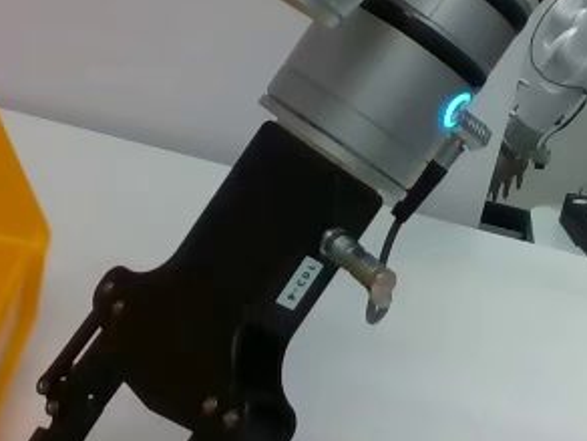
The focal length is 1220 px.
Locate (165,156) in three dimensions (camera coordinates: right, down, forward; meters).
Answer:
(-0.081, -0.041, 0.781)

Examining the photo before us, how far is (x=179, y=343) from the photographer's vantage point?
39.4 cm

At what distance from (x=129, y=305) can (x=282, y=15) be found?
0.418 meters

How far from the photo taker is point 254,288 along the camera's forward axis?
0.386 meters

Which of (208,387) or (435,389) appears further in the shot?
(435,389)

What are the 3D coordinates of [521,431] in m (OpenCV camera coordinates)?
(0.103, 0.095, 0.553)

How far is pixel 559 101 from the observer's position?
6.520ft

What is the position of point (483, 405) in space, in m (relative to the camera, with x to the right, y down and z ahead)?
(0.088, 0.086, 0.568)

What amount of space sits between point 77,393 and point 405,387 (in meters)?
0.197

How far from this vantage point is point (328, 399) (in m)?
0.546

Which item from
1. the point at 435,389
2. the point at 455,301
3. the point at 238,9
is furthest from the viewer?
the point at 238,9

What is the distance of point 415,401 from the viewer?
559mm

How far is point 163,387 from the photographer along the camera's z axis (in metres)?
0.394

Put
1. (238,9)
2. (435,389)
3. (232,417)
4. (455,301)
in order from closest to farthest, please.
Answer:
(232,417) → (435,389) → (455,301) → (238,9)

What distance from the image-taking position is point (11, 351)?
18.30 inches

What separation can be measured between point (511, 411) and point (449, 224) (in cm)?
22.1

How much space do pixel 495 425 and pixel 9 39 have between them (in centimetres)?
44.1

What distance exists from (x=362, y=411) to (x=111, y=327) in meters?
0.169

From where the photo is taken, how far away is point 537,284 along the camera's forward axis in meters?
0.710

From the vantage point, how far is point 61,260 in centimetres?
61.9

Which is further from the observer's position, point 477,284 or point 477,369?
point 477,284

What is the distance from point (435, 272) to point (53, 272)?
219mm
